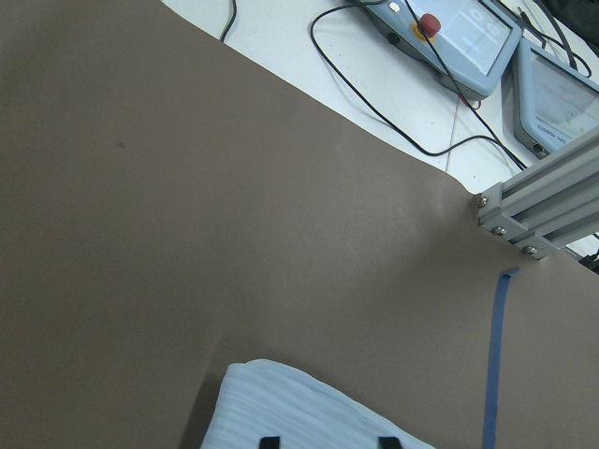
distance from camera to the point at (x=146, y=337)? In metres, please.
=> It's 0.209 m away.
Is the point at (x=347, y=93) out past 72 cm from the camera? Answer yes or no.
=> No.
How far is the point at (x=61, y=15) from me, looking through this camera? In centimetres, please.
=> About 26.4 cm.
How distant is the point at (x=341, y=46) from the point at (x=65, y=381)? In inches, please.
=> My estimate is 19.0 in.
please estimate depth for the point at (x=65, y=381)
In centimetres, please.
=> The camera is 18.8 cm from the point at (x=65, y=381).
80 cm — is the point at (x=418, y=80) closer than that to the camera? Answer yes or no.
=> Yes.
